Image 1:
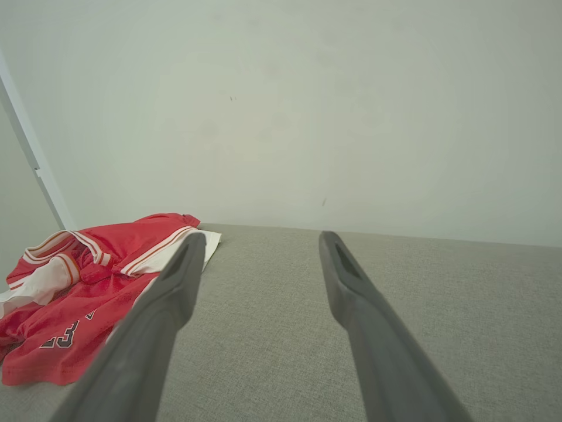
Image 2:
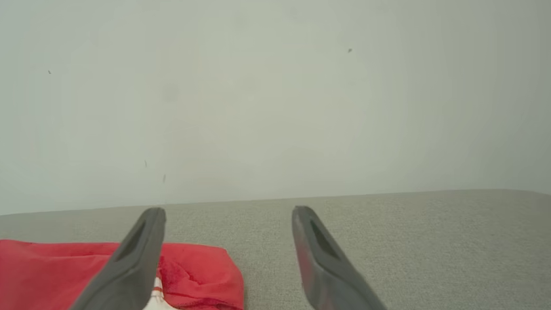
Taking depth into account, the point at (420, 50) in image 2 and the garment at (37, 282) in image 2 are 596 millimetres apart.
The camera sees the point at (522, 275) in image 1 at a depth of 289 millimetres.
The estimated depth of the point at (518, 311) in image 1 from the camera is 244 millimetres.
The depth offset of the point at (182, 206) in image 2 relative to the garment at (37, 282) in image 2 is 241 millimetres.
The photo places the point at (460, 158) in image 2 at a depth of 585 millimetres.
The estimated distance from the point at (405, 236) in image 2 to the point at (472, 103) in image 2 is 322 millimetres.
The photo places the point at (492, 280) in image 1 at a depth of 288 millimetres.
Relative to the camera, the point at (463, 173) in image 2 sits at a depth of 590 millimetres.
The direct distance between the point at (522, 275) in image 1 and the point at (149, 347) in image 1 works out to 358 millimetres.
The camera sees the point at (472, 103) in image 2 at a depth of 565 millimetres.
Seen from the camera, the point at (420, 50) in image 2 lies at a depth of 555 millimetres.
